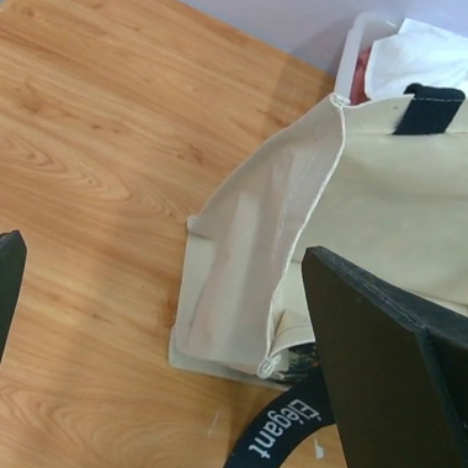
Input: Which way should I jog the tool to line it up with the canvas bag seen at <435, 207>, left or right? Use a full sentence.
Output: Measured against the claw, the canvas bag seen at <435, 207> lies right.
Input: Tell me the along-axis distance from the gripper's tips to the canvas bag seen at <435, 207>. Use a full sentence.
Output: The forward distance from the fingertips along the approach axis to the canvas bag seen at <435, 207> is 17 cm.
